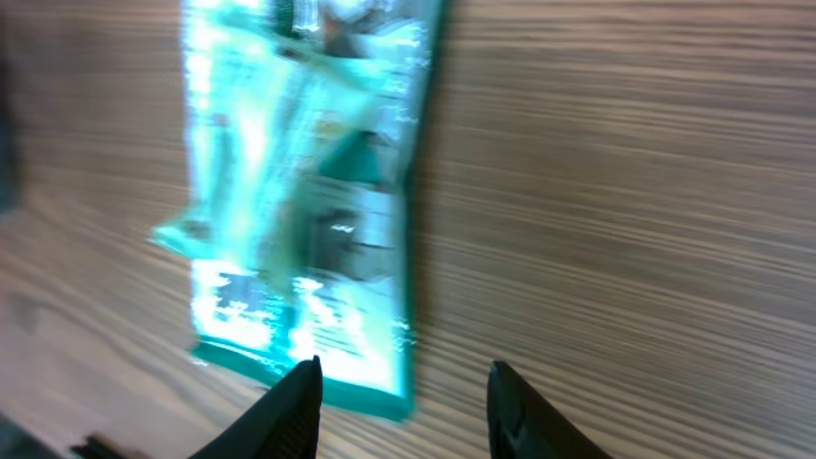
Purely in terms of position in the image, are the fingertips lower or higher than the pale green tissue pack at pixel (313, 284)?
In the image, the fingertips appear lower than the pale green tissue pack at pixel (313, 284).
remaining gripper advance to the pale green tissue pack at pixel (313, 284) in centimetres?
The fingertips would draw even with the pale green tissue pack after a forward move of 10.7 centimetres.
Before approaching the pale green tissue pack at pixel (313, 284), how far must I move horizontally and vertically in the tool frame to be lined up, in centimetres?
Aligning the claw with the pale green tissue pack at pixel (313, 284) in the gripper frame takes 4.7 centimetres to the left and 4.2 centimetres down.
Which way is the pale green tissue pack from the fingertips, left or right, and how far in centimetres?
Relative to the jaws, the side-to-side position of the pale green tissue pack is 4.7 centimetres to the left.
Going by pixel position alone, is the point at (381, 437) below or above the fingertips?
The point at (381, 437) appears below the fingertips in the image.
